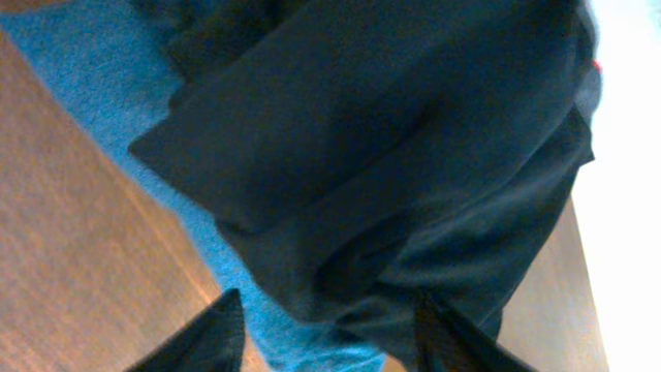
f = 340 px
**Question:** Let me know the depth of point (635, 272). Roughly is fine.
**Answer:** Roughly 22 in.

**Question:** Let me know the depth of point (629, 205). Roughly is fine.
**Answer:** Roughly 20 in.

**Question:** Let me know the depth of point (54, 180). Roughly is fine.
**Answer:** Roughly 6 in.

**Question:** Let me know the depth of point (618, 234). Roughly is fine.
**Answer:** Roughly 21 in.

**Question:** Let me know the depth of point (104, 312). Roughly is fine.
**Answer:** Roughly 7 in.

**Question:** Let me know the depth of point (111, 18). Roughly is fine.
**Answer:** Roughly 5 in.

